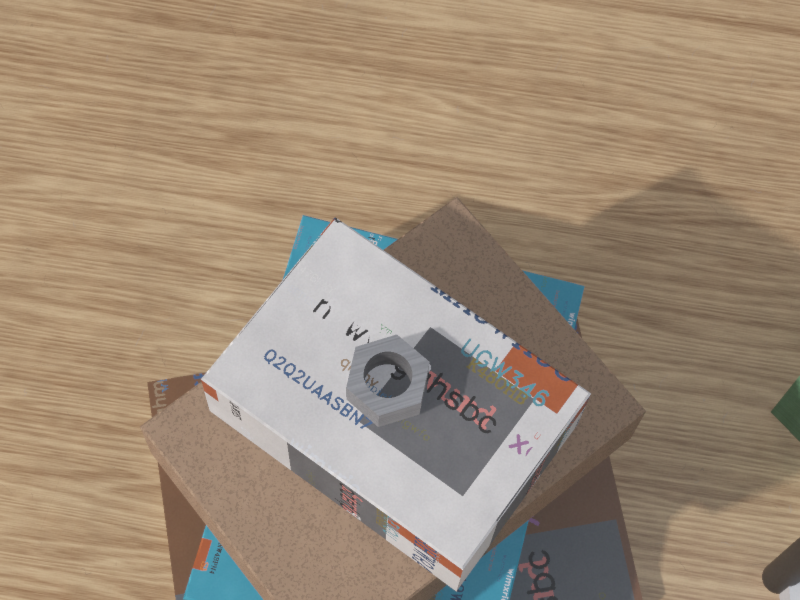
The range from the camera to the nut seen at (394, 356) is 55.8 cm.
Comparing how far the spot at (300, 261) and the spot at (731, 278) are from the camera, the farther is the spot at (731, 278).
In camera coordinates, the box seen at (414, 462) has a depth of 55.5 cm.
